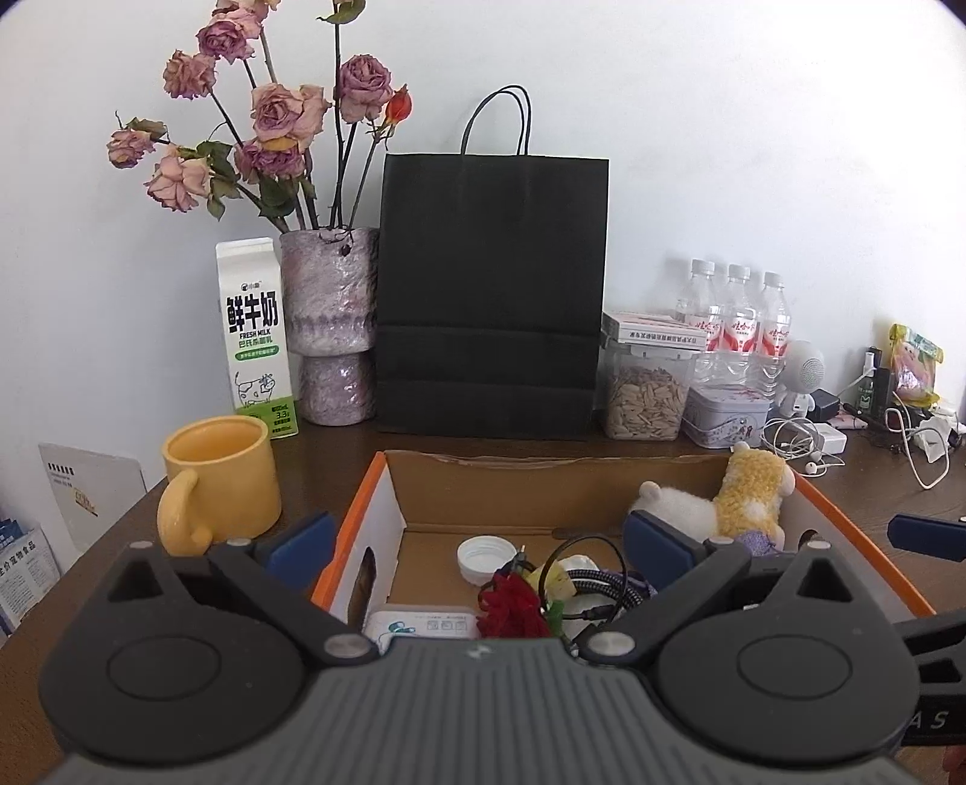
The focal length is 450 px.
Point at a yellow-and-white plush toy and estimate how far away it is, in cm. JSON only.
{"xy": [725, 505], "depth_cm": 28.2}
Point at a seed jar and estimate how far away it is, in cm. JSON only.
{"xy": [646, 393], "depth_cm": 50.3}
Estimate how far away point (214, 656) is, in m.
0.049
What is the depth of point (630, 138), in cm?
51.0
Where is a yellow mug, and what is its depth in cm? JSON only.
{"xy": [221, 483], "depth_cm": 28.9}
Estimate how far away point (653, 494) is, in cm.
30.3
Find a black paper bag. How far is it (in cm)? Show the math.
Pixel: (492, 296)
Edges: (379, 254), (604, 267)
Span in the image = sqrt((604 - 379)^2 + (267 - 254)^2) = 225 px
Actual span: about 24.7 cm
Depth = focal length * actual span / span in the image = 450 * 24.7 / 225 = 49.4 cm
